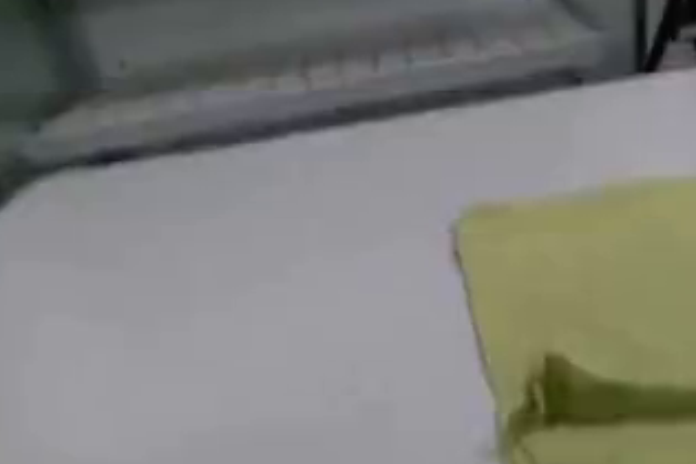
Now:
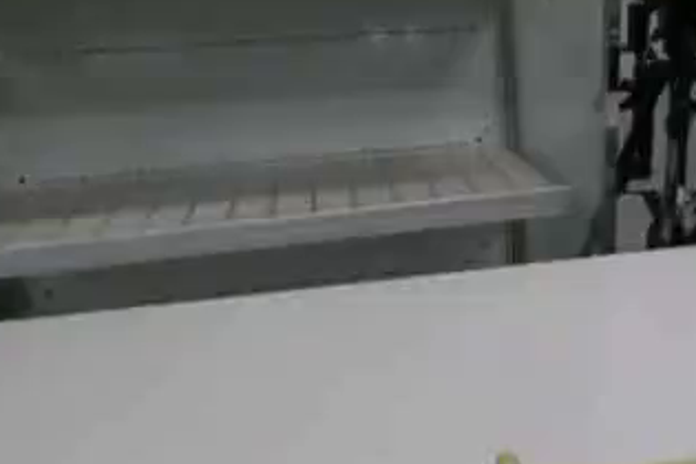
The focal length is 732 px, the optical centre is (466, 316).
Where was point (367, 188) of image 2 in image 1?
[423, 50]
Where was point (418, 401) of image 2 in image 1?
[441, 191]
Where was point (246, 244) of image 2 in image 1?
[318, 106]
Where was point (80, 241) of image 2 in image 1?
[179, 112]
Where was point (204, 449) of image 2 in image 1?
[288, 228]
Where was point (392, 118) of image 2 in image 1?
out of view
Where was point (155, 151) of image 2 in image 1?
[233, 30]
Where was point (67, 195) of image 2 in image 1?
[162, 76]
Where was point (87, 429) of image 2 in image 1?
[207, 223]
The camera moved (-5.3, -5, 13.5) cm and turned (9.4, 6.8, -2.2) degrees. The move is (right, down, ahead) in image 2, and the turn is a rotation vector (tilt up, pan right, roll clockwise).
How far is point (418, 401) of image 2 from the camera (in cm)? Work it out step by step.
Same point in image 1: (441, 191)
Lens distortion: small
With the camera's turn undone = (441, 191) rotated by (-9.4, -6.8, 2.2) degrees = (357, 309)
Disparity in y = 309 - 401 = -92 px
Pixels from centre = 309 - 316 = -7 px
Depth = (focal length * move down - pixels from centre * move ahead) / disparity = (732 * (-5) - (-7) * 13.5) / (-92) = (-3660 - (-94.5)) / (-92) = -3565.5 / (-92) = 38.8 cm
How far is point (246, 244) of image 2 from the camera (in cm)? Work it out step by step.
Same point in image 1: (318, 106)
Lens distortion: small
With the camera's turn undone = (318, 106) rotated by (-9.4, -6.8, 2.2) degrees = (237, 220)
Disparity in y = 220 - 244 = -24 px
Pixels from centre = 220 - 316 = -96 px
Depth = (focal length * move down - pixels from centre * move ahead) / disparity = (732 * (-5) - (-96) * 13.5) / (-24) = (-3660 - (-1296)) / (-24) = -2364 / (-24) = 98.5 cm
